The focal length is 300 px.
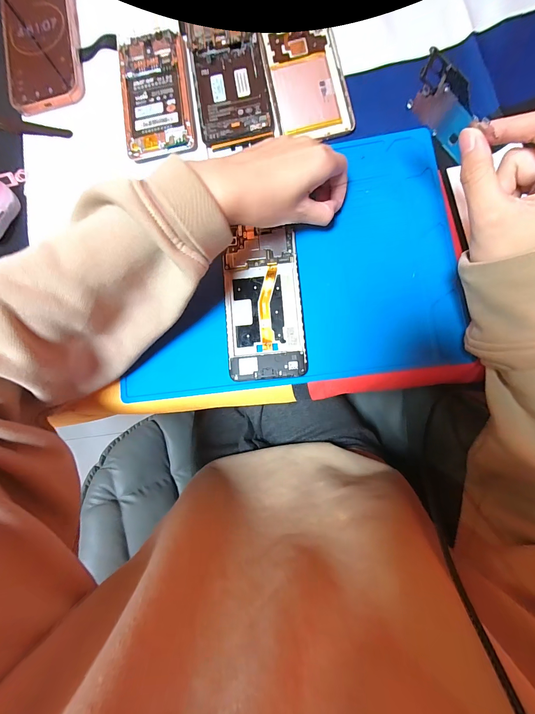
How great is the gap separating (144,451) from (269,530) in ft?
1.030

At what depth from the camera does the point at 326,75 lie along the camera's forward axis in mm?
302

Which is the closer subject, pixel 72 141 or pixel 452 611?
pixel 452 611

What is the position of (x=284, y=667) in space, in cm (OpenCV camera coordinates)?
(1.0, 18.9, 18.0)

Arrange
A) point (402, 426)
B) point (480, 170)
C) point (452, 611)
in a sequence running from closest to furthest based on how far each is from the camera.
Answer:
1. point (480, 170)
2. point (452, 611)
3. point (402, 426)

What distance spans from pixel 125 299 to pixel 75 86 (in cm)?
30.2

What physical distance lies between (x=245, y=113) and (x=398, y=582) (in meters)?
0.462

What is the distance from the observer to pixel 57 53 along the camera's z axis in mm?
326

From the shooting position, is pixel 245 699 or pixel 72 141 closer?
pixel 245 699

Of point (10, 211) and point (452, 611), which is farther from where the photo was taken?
point (10, 211)

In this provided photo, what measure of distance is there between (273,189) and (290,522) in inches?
13.31

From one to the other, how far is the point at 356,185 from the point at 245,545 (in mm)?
378

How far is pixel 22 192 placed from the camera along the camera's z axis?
32.2 centimetres

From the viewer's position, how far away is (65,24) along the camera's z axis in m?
0.334

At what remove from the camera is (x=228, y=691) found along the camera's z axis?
17.2cm

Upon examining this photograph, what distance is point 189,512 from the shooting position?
338 mm

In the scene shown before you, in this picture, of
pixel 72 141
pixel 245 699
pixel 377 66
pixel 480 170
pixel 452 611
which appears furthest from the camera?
pixel 72 141

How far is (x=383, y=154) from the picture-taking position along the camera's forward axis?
11.28 inches

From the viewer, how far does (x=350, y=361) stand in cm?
26.9

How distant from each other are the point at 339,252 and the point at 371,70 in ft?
0.635

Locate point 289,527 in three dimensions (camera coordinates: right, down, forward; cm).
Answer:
(2.5, 19.2, 33.5)

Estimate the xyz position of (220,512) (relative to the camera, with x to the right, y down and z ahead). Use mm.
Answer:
(-55, 183, 350)

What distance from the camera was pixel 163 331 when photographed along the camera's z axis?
24.4 cm
